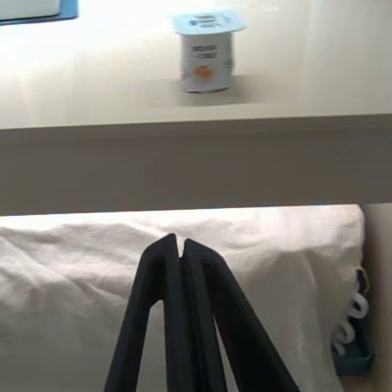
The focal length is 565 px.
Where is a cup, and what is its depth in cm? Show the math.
Location: (208, 49)
Opposite edges: (206, 11), (214, 91)
Span in pixels = √((214 - 206)² + (91 - 11)²) = 80 px
Actual span ≈ 7.3 cm
Distance from the camera = focal length × actual span / span in pixels = 565 × 7.3 / 80 = 51.6 cm
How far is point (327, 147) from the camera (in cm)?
52.9
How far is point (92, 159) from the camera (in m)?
0.55
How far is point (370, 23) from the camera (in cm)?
66.7
